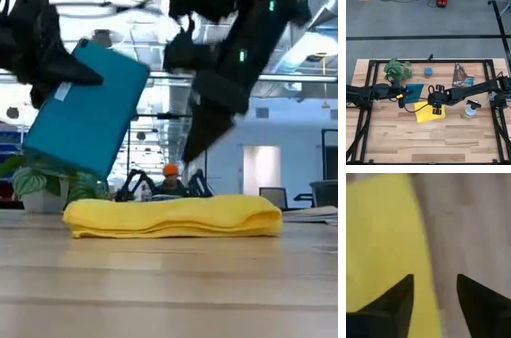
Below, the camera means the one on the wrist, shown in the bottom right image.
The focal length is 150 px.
What move do the gripper fingers need, in their own frame, to reach the cloth @ 350,242?
97 mm to the left, 10 mm up and 74 mm forward
